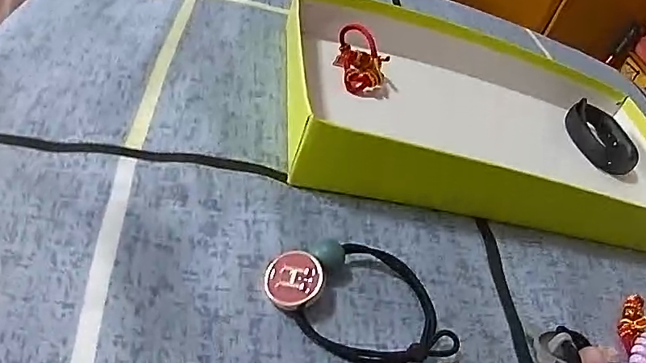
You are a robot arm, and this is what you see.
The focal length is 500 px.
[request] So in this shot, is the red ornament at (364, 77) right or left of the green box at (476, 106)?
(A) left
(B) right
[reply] (A) left
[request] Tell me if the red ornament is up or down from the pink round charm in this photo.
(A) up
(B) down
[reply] (A) up
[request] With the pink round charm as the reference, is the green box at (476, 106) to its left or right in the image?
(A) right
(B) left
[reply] (A) right
